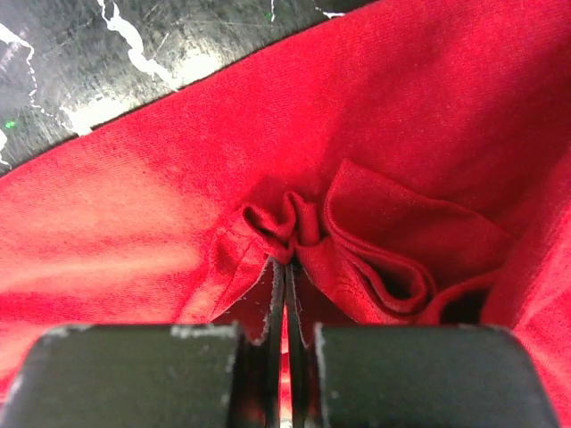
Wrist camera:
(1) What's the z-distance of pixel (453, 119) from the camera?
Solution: ~10.5 cm.
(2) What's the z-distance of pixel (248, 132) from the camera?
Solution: ~11.8 cm.
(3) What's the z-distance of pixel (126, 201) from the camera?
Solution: ~13.6 cm.
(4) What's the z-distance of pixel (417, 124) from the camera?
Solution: ~10.8 cm.
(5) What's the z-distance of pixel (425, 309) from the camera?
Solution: ~12.6 cm.
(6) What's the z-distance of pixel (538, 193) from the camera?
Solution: ~10.9 cm.
